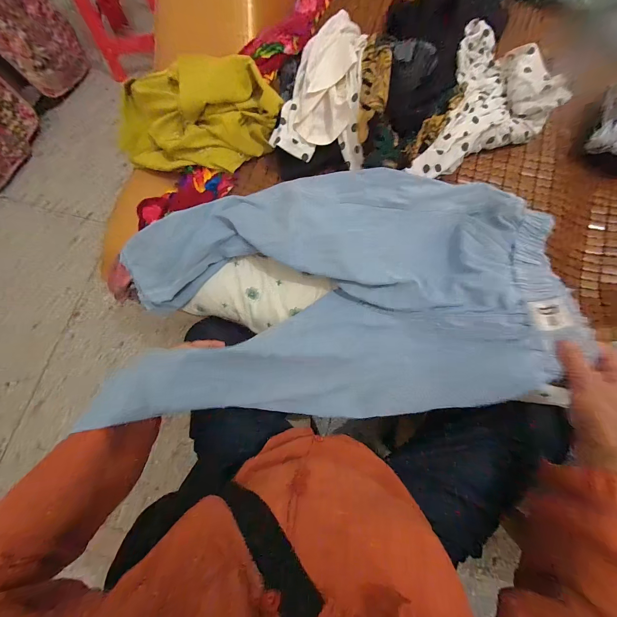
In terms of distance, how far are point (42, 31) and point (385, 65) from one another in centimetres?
143.9

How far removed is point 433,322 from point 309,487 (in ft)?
0.940

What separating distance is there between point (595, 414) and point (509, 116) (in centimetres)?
49.6

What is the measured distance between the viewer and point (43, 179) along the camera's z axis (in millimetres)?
1158

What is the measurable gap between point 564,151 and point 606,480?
1.857 feet

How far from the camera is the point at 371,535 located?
0.235 meters

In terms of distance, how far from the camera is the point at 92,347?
900 millimetres

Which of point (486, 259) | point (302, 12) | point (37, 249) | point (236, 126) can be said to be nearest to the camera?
point (486, 259)

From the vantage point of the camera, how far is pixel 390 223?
1.609ft

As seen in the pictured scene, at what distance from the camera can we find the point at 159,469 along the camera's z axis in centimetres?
43.2

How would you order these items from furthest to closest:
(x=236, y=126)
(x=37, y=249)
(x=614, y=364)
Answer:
(x=37, y=249), (x=236, y=126), (x=614, y=364)

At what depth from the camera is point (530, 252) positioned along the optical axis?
450mm

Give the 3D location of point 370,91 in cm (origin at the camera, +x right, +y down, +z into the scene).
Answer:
(10.2, -35.8, 46.4)

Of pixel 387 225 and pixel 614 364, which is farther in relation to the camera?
pixel 387 225

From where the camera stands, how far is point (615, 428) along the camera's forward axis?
0.306 m

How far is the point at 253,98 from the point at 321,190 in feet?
0.714

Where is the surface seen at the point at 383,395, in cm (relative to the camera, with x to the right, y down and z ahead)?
(11.8, 13.6, 44.1)

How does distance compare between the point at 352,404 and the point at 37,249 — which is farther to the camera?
the point at 37,249

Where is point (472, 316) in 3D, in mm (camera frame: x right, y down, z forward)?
(245, 12, 419)

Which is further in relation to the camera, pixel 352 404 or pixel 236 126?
pixel 236 126

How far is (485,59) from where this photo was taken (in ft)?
1.819

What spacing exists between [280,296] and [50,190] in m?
1.264

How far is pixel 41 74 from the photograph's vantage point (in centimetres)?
110.7
